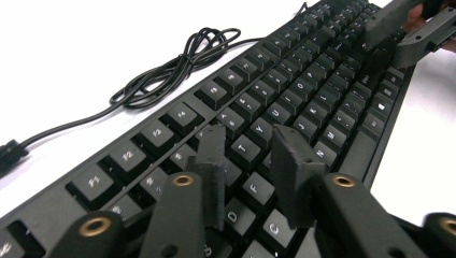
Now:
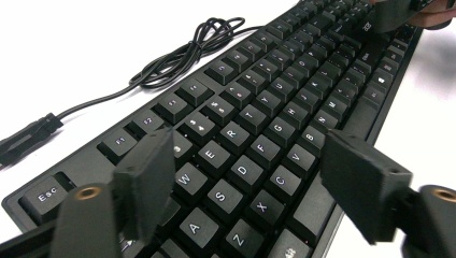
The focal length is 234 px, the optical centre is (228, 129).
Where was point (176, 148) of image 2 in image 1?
[158, 190]
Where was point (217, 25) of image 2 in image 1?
[211, 35]
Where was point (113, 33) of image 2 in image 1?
[95, 40]
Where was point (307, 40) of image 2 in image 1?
[305, 58]
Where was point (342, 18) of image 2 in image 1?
[342, 35]
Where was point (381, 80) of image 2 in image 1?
[381, 106]
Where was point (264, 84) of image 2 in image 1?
[259, 110]
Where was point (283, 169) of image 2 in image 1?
[277, 214]
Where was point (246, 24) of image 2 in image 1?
[242, 36]
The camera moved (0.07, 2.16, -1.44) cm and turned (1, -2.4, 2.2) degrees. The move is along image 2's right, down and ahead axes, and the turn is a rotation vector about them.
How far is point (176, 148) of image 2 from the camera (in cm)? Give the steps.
In image 1: (158, 190)
Lens distortion: small
With the camera's turn undone = (158, 190) rotated by (-1, 2.4, -2.2) degrees = (171, 196)
Disparity in y = 196 - 148 = 48 px
Pixels from centre = 196 - 129 = 67 px
Depth = (focal length · move down - pixels from centre · move ahead) / disparity = (234 · 2.16 - 67 · (-1.44)) / 48 = (505.44 - (-96.48)) / 48 = 601.92 / 48 = 12.5 cm
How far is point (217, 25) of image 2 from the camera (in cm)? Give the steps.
In image 1: (211, 35)
Lens distortion: small
With the camera's turn undone = (211, 35) rotated by (-1, 2.4, -2.2) degrees = (217, 40)
Disparity in y = 40 - 25 = 15 px
Pixels from centre = 40 - 129 = -89 px
Depth = (focal length · move down - pixels from centre · move ahead) / disparity = (234 · 2.16 - (-89) · (-1.44)) / 15 = (505.44 - 128.16) / 15 = 377.28 / 15 = 25.2 cm
